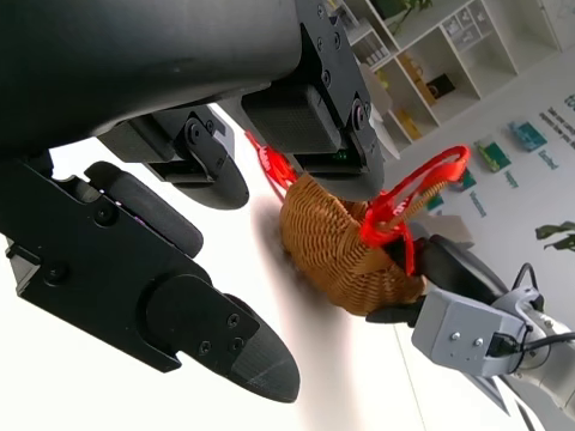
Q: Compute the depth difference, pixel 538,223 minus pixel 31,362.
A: In this image, pixel 538,223 is behind pixel 31,362 by roughly 2.6m.
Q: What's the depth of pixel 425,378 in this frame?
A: The z-distance from the camera to pixel 425,378 is 0.7m.
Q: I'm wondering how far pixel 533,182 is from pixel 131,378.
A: Pixel 131,378 and pixel 533,182 are 3.2m apart.
